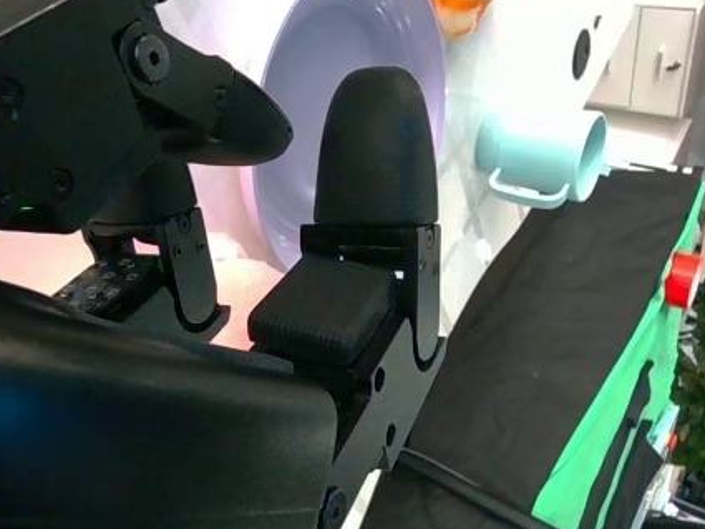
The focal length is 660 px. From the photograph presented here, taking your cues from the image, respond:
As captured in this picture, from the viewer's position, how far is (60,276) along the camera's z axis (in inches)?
9.74

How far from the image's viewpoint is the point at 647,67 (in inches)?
77.64

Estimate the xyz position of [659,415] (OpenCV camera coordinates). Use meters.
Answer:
(0.616, 0.303, 1.314)

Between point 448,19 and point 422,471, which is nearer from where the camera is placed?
point 448,19

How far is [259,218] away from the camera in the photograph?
35.0 centimetres

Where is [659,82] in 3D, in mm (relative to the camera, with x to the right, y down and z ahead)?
(938, -559, 1979)

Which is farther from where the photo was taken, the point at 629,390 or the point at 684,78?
the point at 684,78

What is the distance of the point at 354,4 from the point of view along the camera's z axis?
0.385 m

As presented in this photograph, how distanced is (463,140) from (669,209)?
68.2 cm

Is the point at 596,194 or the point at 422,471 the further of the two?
the point at 596,194

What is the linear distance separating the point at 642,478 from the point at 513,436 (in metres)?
0.521

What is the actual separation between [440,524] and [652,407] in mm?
559

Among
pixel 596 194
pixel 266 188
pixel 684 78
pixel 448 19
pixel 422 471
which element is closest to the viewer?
pixel 266 188

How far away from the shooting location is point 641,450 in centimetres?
121.8

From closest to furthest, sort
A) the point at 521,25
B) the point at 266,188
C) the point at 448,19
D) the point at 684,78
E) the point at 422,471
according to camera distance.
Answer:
1. the point at 266,188
2. the point at 448,19
3. the point at 521,25
4. the point at 422,471
5. the point at 684,78

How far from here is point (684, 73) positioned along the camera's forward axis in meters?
1.920

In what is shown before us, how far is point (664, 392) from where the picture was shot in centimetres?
130.0

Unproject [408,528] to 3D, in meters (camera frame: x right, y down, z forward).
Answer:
(0.080, 0.374, 0.934)

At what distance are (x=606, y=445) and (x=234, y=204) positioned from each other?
84.2 cm

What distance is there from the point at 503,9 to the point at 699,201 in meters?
0.762

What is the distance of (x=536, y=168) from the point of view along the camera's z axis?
537 millimetres

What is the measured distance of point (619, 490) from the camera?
3.687 feet

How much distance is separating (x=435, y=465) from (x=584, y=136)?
544 mm
